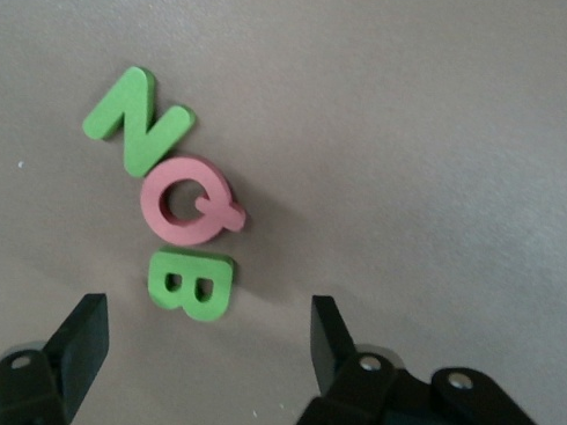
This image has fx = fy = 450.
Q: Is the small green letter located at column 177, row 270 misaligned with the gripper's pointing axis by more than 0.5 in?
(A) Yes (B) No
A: (A)
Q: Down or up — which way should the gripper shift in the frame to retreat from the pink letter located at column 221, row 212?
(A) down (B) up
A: (A)
